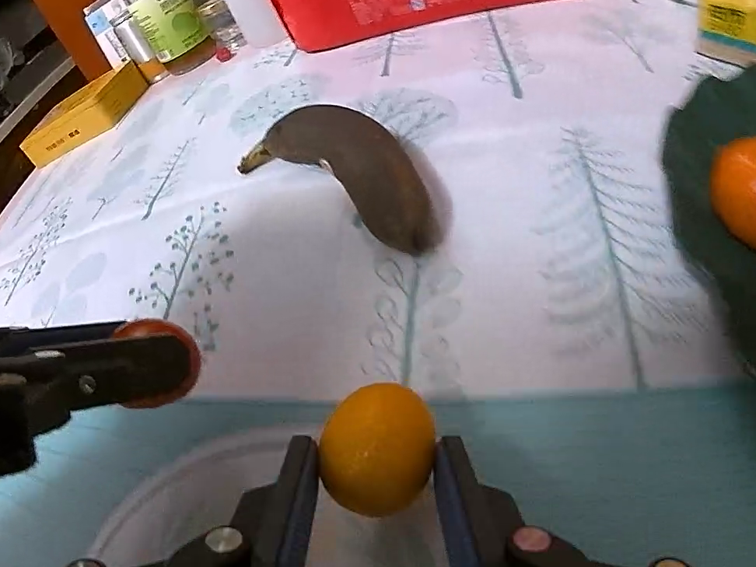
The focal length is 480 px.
Which object lies further away from the lens, the small round yellow-orange citrus fruit at (x=375, y=444) or the yellow box at (x=85, y=114)?
yellow box

What would you say the width of the small round yellow-orange citrus fruit at (x=375, y=444) is? In centimeters, please. Number only.
2.9

